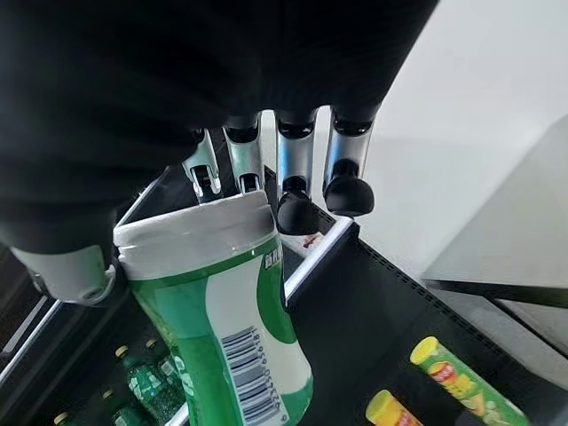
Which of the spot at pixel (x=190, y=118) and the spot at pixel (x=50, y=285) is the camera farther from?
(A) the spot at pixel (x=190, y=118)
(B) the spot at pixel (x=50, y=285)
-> B
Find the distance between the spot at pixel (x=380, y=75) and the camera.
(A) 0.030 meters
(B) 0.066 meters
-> B
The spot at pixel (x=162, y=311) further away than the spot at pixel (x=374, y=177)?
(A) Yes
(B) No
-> B
